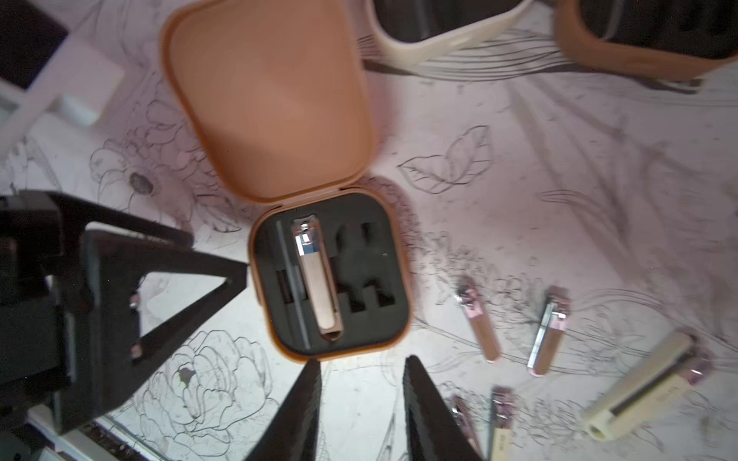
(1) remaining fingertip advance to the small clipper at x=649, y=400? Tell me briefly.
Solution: About 1.6 in, forward only.
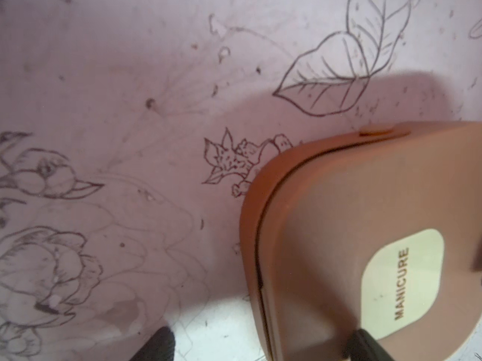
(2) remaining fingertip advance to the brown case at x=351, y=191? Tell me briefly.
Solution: About 0.2 in, forward only.
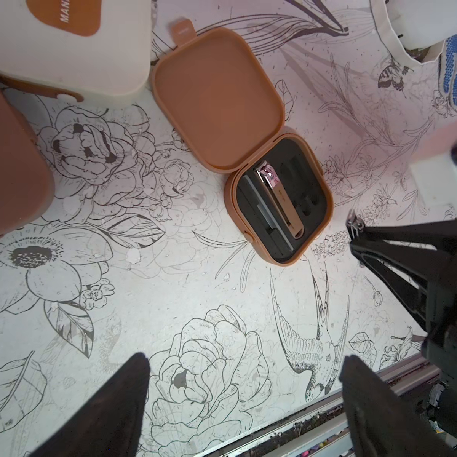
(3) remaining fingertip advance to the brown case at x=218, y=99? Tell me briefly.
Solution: About 8.1 in, forward only.
